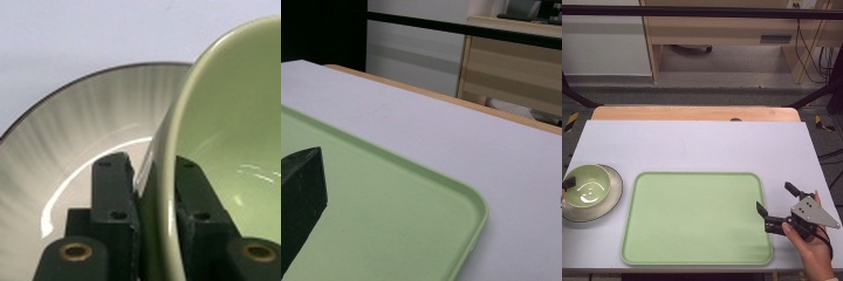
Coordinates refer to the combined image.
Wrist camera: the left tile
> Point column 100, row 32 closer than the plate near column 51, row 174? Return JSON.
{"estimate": false}
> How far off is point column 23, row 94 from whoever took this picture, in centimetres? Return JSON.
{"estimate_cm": 19.2}
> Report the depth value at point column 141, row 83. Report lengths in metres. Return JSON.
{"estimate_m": 0.181}
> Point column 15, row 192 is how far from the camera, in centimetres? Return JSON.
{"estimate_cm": 14.7}
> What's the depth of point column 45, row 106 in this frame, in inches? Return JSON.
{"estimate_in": 6.2}
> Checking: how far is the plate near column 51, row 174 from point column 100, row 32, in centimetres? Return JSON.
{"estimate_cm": 9.9}
